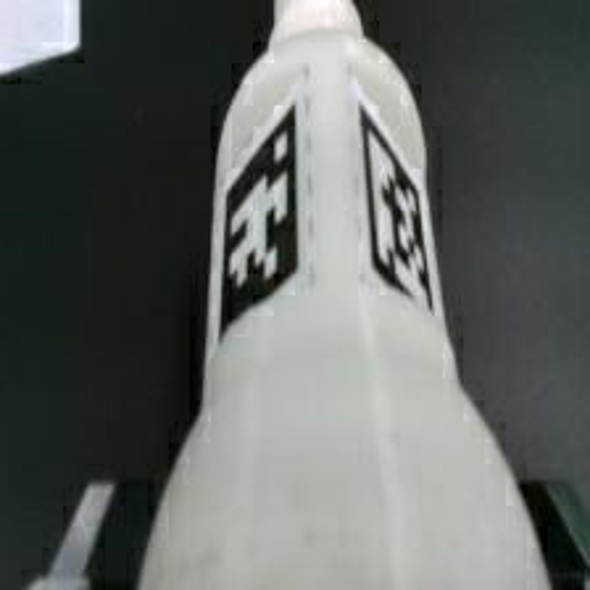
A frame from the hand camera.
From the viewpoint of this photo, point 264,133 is 7.9 centimetres away.
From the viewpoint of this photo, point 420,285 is 7.4 centimetres away.
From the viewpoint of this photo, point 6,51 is 13.2 centimetres away.
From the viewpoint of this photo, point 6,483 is 10.2 centimetres away.
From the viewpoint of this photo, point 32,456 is 10.3 centimetres away.
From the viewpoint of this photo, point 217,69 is 12.9 centimetres away.
